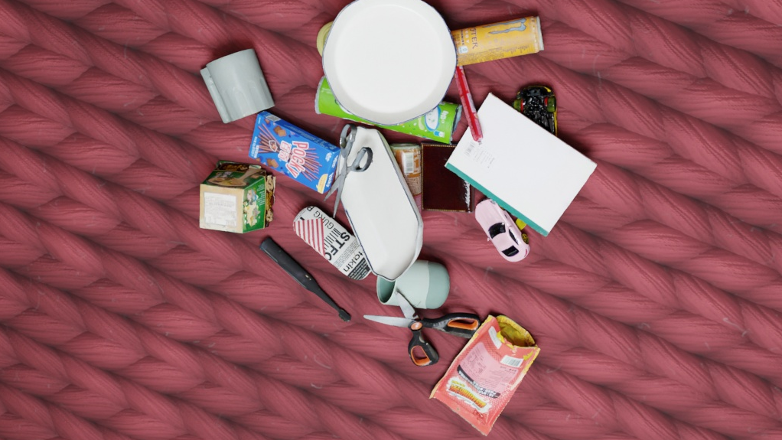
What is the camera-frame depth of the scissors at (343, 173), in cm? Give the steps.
Edge pixels: (358, 127), (333, 217)
Physical size across the line of sight ≈ 16.0 cm
Apparent size = √((358 − 333)² + (217 − 127)²) = 93 px
Focal length ≈ 700 px
Distance from the camera = focal length × physical size / apparent size = 700 × 16.0 / 93 = 120.4 cm
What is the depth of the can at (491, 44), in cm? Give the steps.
Edge pixels: (455, 49), (541, 33)
Physical size across the line of sight ≈ 14.1 cm
Apparent size = √((541 − 455)² + (49 − 33)²) = 87 px
Distance from the camera = focal length × physical size / apparent size = 700 × 14.1 / 87 = 113.4 cm
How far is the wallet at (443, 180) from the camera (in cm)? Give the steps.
Edge pixels: (447, 144), (447, 211)
Physical size across the line of sight ≈ 11.4 cm
Apparent size = 211 − 144 = 67 px
Distance from the camera = focal length × physical size / apparent size = 700 × 11.4 / 67 = 119.1 cm
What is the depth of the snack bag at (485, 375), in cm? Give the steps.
Edge pixels: (520, 325), (457, 414)
Physical size across the line of sight ≈ 19.4 cm
Apparent size = √((520 − 457)² + (414 − 325)²) = 109 px
Distance from the camera = focal length × physical size / apparent size = 700 × 19.4 / 109 = 124.6 cm
